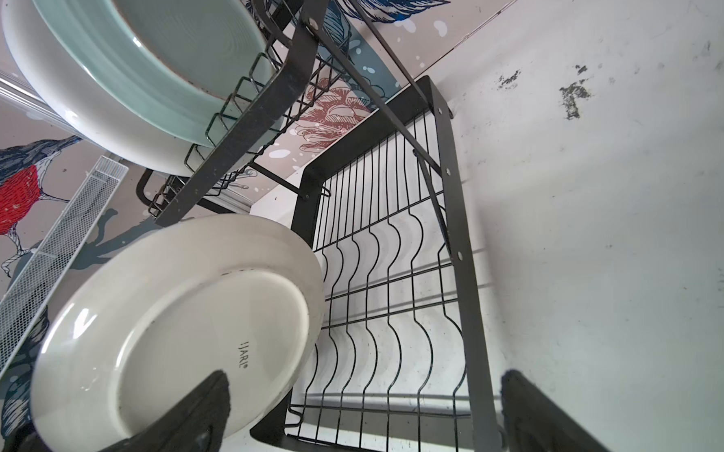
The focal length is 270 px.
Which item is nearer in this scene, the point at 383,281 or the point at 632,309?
the point at 632,309

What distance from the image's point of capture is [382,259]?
366 millimetres

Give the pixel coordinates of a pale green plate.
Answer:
(166, 51)

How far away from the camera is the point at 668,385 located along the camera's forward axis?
171mm

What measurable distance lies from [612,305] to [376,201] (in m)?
0.29

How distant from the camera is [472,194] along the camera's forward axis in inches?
13.00

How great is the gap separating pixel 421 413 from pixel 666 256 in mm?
224

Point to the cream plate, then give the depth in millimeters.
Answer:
(178, 325), 181 millimeters

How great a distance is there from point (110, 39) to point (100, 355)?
0.614ft

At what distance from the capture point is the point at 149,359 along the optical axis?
0.569 feet

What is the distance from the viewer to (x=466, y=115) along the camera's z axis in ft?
1.27

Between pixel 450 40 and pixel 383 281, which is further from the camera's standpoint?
pixel 450 40

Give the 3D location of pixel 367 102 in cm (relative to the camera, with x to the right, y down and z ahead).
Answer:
(1.3, -25.6, 60.6)

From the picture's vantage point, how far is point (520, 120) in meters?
0.32

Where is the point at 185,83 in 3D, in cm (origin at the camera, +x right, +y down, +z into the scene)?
(-13.4, -10.1, 20.9)

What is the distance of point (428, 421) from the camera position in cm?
25.5

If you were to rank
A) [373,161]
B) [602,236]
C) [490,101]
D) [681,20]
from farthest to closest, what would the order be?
[373,161], [490,101], [681,20], [602,236]

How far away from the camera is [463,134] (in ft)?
1.24

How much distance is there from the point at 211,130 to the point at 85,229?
2.010ft

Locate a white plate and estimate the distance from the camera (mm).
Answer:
(82,93), 205 mm
